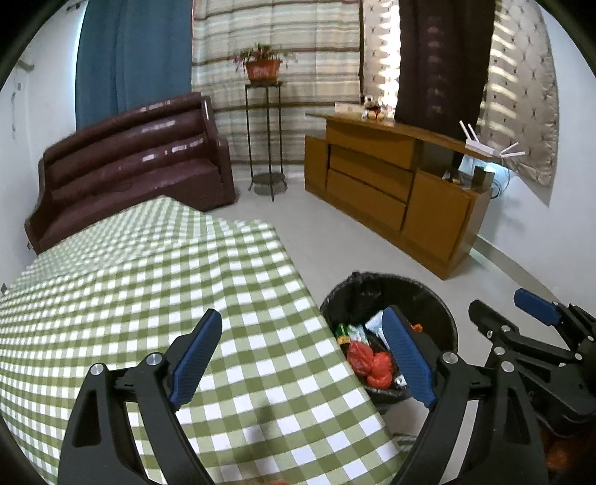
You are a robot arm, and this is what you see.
Operator: in the picture how much farther away pixel (357, 236) is than the green-checked tablecloth near (130, 298)
Robot: Roughly 1152 mm.
Operator: which is deeper pixel (457, 282) or pixel (344, 116)
Robot: Pixel (344, 116).
Operator: From where this photo was taken, how far away is pixel (491, 196)?
Robot: Roughly 1005 mm.
Operator: the depth at pixel (196, 369)?
Robot: Roughly 70 mm.
Operator: Does pixel (354, 398) or pixel (159, 268) sit farther from the camera?
Robot: Pixel (159, 268).
